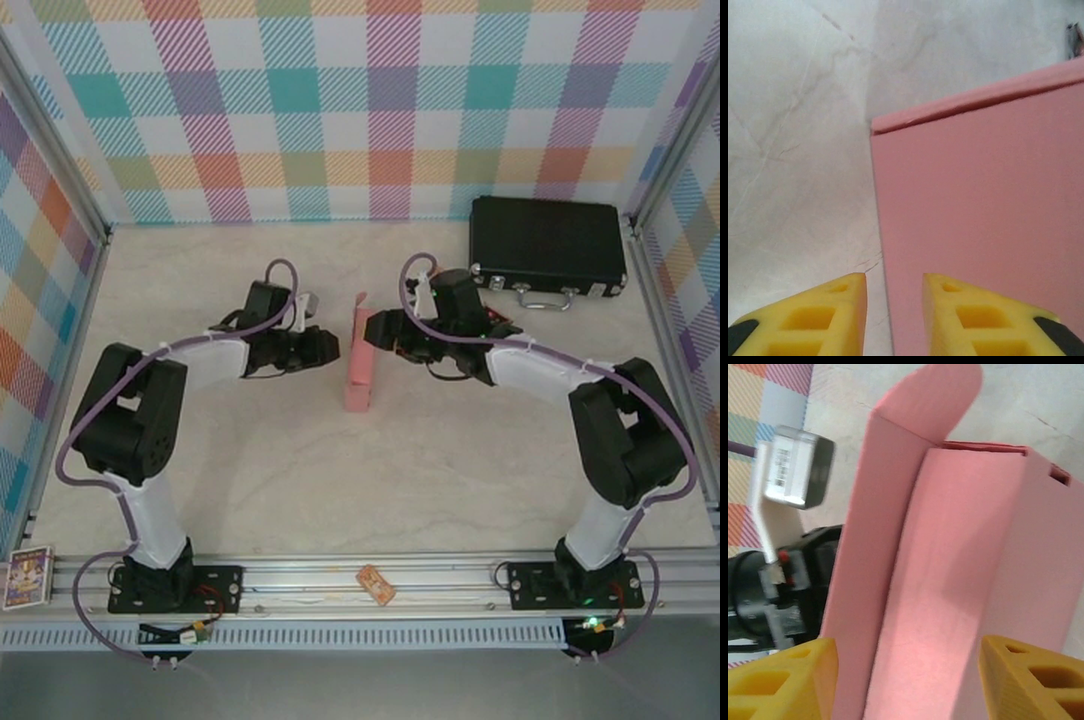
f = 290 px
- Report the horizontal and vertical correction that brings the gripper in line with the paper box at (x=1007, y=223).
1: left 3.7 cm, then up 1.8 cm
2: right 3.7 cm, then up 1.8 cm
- 2
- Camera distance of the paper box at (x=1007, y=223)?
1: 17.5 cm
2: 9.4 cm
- 2
